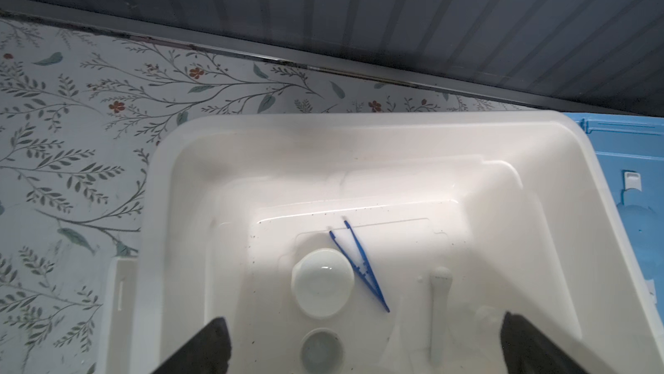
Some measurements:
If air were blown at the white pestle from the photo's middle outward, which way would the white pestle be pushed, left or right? right
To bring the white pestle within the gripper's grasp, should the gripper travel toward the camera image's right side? yes
